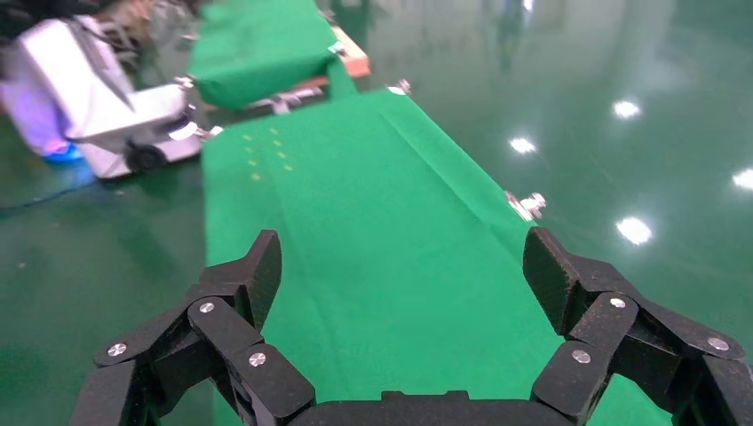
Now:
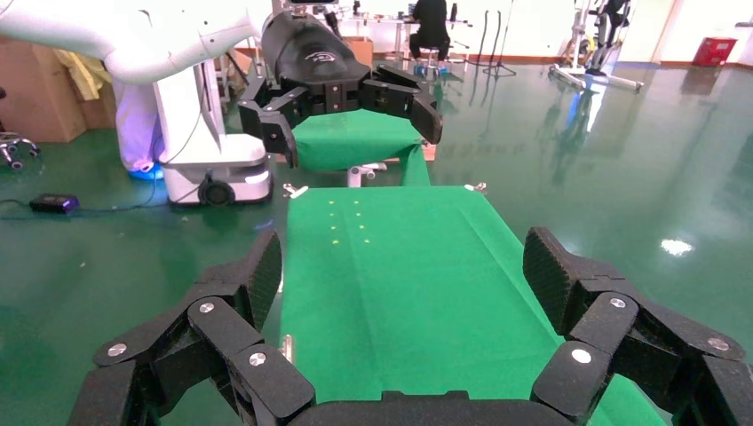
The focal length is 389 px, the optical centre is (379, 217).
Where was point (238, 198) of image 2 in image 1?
[170, 158]
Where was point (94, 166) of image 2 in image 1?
[5, 159]
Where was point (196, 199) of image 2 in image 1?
[126, 169]
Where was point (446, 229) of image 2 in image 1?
[370, 138]
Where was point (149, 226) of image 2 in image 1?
[84, 209]
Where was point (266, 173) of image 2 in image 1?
[193, 125]
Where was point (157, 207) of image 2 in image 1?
[86, 187]
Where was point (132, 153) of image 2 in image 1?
[39, 137]
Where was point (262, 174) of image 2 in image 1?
[187, 126]
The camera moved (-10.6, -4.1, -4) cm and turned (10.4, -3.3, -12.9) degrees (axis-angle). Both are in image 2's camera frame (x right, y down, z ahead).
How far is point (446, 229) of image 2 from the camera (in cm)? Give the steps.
In image 1: (370, 138)
Lens distortion: small
With the camera's turn undone = (370, 138) rotated by (-10.4, 3.3, 12.9) degrees = (402, 212)
Parallax in x = 402 - 446 = -44 px
Pixels from centre = 402 - 379 = 23 px
Depth = (focal length * move right - pixels from centre * move ahead) / parallax = (389 * (-10.6) - 23 * (-4)) / (-44) = (-4123.4 - (-92)) / (-44) = -4031.4 / (-44) = 91.6 cm
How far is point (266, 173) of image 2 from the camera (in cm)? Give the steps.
In image 1: (193, 125)
Lens distortion: small
With the camera's turn undone = (193, 125) rotated by (-10.4, 3.3, 12.9) degrees = (241, 164)
Parallax in x = 241 - 266 = -25 px
Pixels from centre = 241 - 379 = -138 px
Depth = (focal length * move right - pixels from centre * move ahead) / parallax = (389 * (-10.6) - (-138) * (-4)) / (-25) = (-4123.4 - 552) / (-25) = -4675.4 / (-25) = 187.0 cm
